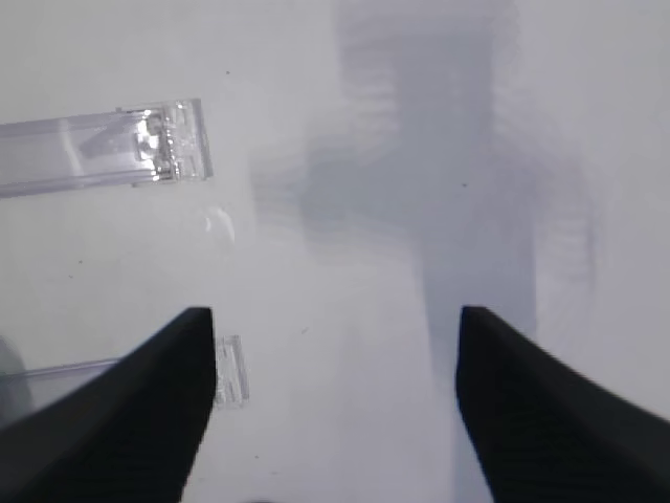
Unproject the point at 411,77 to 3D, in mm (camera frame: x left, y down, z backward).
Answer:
(-36, -78, -251)

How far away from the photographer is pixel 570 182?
27.2 centimetres

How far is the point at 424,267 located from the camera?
0.277 m

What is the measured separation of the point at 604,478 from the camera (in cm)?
6.1

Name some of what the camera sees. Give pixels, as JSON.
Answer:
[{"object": "clear holders", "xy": [106, 157]}]

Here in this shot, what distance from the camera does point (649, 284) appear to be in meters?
0.291

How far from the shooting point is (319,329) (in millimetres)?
280

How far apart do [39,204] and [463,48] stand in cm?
22.0

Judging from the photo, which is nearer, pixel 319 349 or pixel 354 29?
pixel 354 29

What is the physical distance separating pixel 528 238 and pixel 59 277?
245mm

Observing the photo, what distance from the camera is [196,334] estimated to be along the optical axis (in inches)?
4.14

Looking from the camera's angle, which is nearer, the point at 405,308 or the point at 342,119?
the point at 342,119

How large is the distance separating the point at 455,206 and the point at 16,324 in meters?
0.236

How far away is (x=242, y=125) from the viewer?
250mm

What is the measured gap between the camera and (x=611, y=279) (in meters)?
0.288

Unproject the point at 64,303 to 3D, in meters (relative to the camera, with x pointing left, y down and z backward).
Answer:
(0.140, 0.035, -0.264)
